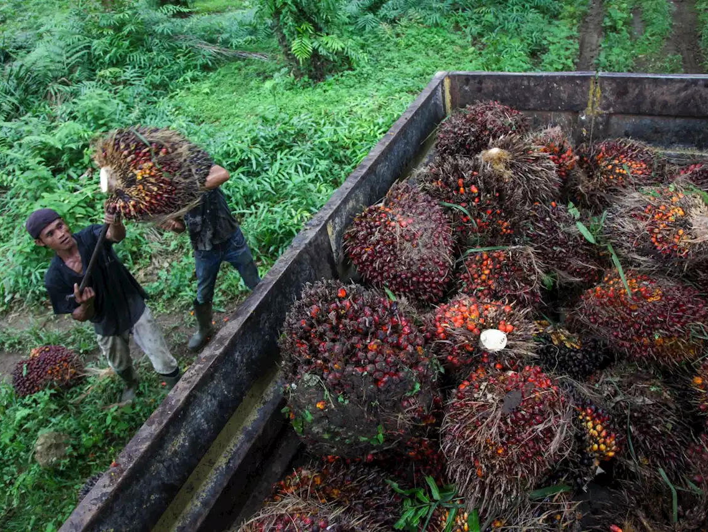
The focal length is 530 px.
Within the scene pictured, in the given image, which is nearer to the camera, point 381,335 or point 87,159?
point 381,335

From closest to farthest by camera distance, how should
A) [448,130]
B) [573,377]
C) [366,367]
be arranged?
[366,367]
[573,377]
[448,130]

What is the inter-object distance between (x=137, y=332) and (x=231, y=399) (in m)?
1.88

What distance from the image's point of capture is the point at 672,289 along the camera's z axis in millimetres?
2357

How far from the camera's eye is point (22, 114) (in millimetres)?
7524

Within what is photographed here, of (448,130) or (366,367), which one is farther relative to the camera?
(448,130)

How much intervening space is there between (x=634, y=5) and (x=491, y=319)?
31.4 feet

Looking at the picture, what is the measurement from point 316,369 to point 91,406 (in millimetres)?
2765

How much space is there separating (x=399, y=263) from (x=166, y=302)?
304 centimetres

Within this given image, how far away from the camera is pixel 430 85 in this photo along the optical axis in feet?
13.5

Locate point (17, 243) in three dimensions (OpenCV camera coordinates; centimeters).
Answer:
(-345, -23, 542)

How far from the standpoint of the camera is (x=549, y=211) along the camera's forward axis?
2.81 meters

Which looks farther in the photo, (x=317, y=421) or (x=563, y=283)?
(x=563, y=283)

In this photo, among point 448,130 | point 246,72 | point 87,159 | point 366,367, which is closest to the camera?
point 366,367

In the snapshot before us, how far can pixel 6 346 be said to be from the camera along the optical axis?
469 centimetres

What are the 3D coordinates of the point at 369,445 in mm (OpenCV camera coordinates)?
(60, 691, 2049)

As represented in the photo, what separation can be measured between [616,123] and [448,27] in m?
5.83

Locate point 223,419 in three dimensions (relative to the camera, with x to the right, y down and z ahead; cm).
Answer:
(-53, 62, 215)

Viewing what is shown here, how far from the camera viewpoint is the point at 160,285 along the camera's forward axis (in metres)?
4.97

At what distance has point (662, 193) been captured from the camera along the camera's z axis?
2696 mm

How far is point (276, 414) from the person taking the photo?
7.70ft

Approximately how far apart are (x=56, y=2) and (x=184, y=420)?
13.0 metres

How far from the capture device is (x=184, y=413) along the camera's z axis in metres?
1.94
